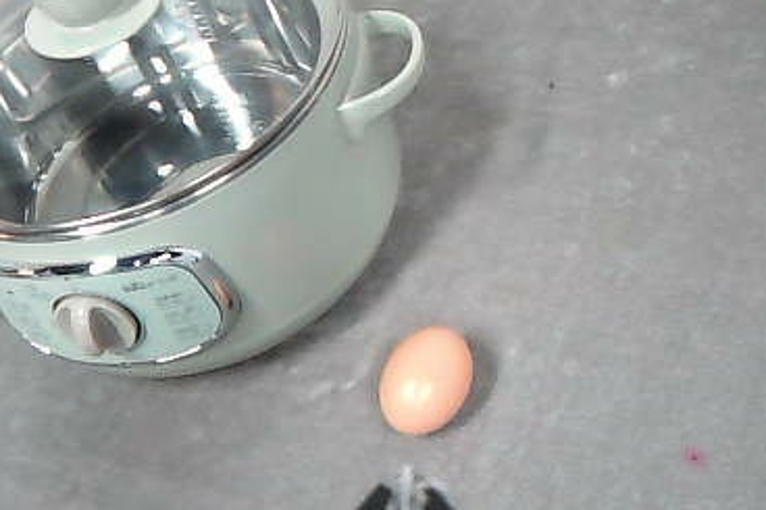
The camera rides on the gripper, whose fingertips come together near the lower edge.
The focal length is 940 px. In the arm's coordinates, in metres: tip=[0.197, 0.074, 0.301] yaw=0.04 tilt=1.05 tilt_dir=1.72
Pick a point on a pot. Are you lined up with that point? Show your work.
Pot: at (213, 223)
Going straight down, the gripper lands: below the picture
Offset right in the picture ~ -0.122 m
Offset up in the picture ~ 0.234 m
Picture right, in the arm's axes = (cos(yaw), sin(yaw)) = (cos(0.04), sin(0.04)) = (0.999, 0.040)
Picture up, in the arm's axes = (-sin(yaw), cos(yaw)) = (-0.040, 0.999)
Move = offset right * picture right + offset up * picture up = -0.122 * (0.999, 0.040) + 0.234 * (-0.040, 0.999) = (-0.131, 0.229) m
Goal = tip + move = (0.197, 0.074) + (-0.131, 0.229) = (0.066, 0.303) m
Length of the move = sqrt((-0.131)**2 + 0.229**2) = 0.264 m
Lined up (within 0.02 m)? 0.264 >= 0.02, so no
